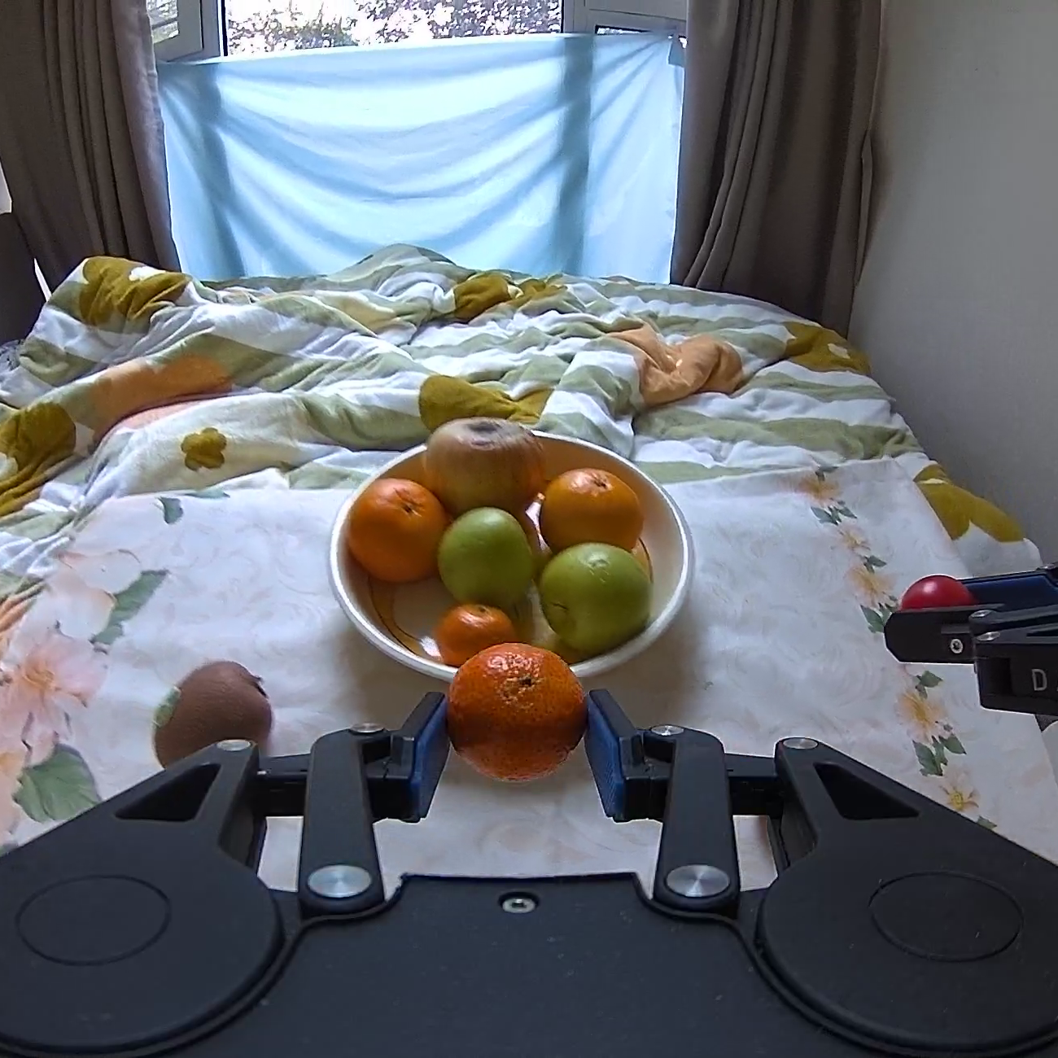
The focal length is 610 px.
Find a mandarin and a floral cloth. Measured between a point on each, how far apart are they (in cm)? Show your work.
Mandarin: at (517, 710), depth ≈ 13.2 cm
Floral cloth: at (210, 554), depth ≈ 35.6 cm
Offset across the image ≈ 20.3 cm
Depth offset = 35.6 - 13.2 = 22.4 cm
Distance = √(offset across the image² + depth offset²) = √(20.3² + 22.4²) = 30.2 cm
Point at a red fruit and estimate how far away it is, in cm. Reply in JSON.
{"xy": [936, 591], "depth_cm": 18.2}
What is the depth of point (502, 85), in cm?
107.6
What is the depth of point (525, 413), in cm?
74.1
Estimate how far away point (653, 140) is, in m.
1.17
